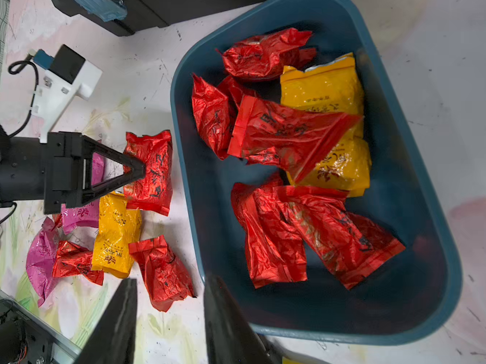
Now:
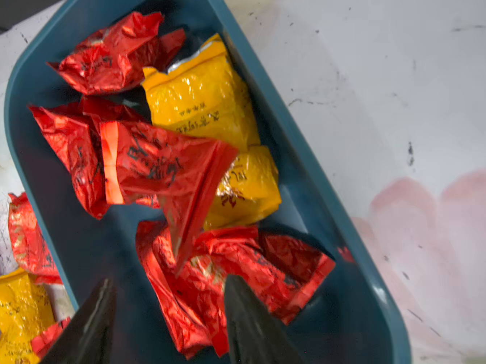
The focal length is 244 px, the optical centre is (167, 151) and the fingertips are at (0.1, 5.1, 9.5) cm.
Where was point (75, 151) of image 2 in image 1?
[211, 113]
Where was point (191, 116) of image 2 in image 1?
[315, 103]
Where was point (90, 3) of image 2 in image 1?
[259, 16]
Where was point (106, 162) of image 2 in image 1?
[237, 123]
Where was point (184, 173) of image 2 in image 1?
[313, 129]
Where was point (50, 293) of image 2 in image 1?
[142, 221]
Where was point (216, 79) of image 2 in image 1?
[342, 82]
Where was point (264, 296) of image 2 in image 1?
[337, 252]
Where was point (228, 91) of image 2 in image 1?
[350, 92]
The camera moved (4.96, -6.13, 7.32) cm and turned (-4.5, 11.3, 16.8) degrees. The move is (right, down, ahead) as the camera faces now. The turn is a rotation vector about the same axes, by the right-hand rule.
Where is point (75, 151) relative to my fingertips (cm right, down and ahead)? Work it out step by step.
Match in image 1: (211, 113)
Lens distortion: small
Without the rotation = (211, 113) rotated by (4.5, -11.3, -16.8) degrees = (148, 90)
Parallax in x = 148 - 75 = 73 px
Pixels from centre = 148 - 167 = -19 px
Depth = (focal length * move right - pixels from centre * move ahead) / parallax = (244 * 4.96 - (-19) * 7.32) / 73 = (1210.24 - (-139.08)) / 73 = 1349.32 / 73 = 18.5 cm
Right of the camera = (x - centre x) * depth / focal length = (75 - 167) * 18.5 / 244 = -7.0 cm
Down from the camera = (y - centre y) * depth / focal length = (151 - 151) * 18.5 / 244 = 0.0 cm
Offset = (right, down, depth) - fingertips = (-7.0, 0.0, 18.5) - (0.1, 5.1, 9.5) = (-7.1, -5.1, 9.0) cm
Is that point where the fingertips would close? no
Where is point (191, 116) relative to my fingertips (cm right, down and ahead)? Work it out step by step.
Match in image 1: (315, 103)
Lens distortion: small
Without the rotation = (315, 103) rotated by (4.5, -11.3, -16.8) degrees = (238, 56)
Parallax in y = 56 - 116 = -60 px
Pixels from centre = 56 - 151 = -95 px
Depth = (focal length * move down - pixels from centre * move ahead) / parallax = (244 * (-6.13) - (-95) * 7.32) / (-60) = (-1495.72 - (-695.4)) / (-60) = -800.32 / (-60) = 13.3 cm
Right of the camera = (x - centre x) * depth / focal length = (191 - 167) * 13.3 / 244 = 1.3 cm
Down from the camera = (y - centre y) * depth / focal length = (116 - 151) * 13.3 / 244 = -1.9 cm
Offset = (right, down, depth) - fingertips = (1.3, -1.9, 13.3) - (0.1, 5.1, 9.5) = (1.2, -7.0, 3.8) cm
Is that point where the fingertips would close? no
